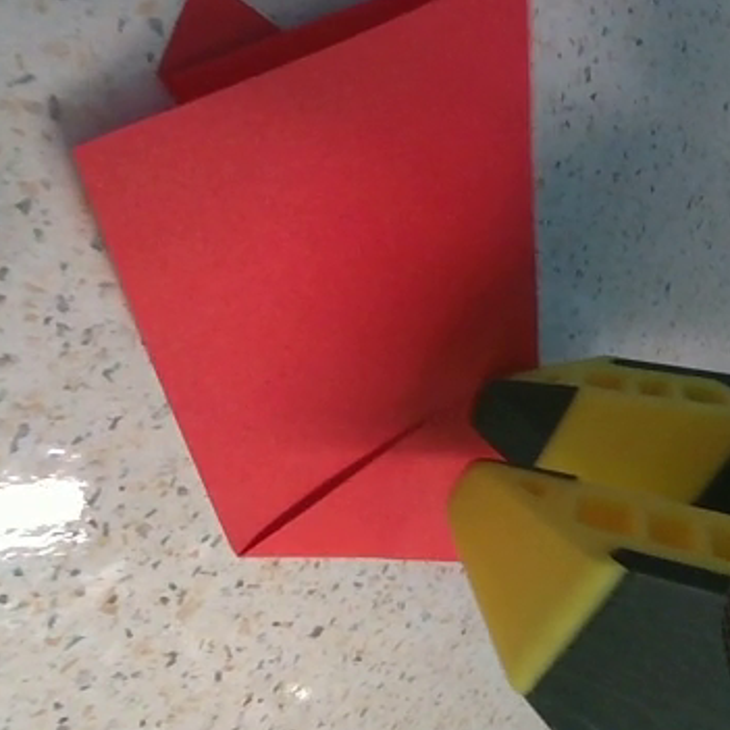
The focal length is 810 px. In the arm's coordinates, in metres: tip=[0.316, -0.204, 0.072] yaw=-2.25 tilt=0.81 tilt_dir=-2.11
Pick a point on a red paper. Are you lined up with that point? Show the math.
Red paper: pixel (319, 227)
Spot straight below the gripper: (67, 407)
Error right in the image ≈ 0.050 m
Error up in the image ≈ 0.022 m
Image right, in the arm's axes = (cos(yaw), sin(yaw)) = (cos(-2.25), sin(-2.25)) = (-0.628, -0.778)
Image up, in the arm's axes = (-sin(yaw), cos(yaw)) = (0.778, -0.628)
Move = error right · image right + error up · image up = 0.050 · (-0.628, -0.778) + 0.022 · (0.778, -0.628) = (-0.014, -0.053) m
Target = tip + move = (0.316, -0.204) + (-0.014, -0.053) = (0.302, -0.257) m
Distance to move = √((-0.014)² + (-0.053)²) = 0.055 m
Lined up (within 0.02 m)? 0.055 ≥ 0.02, so no
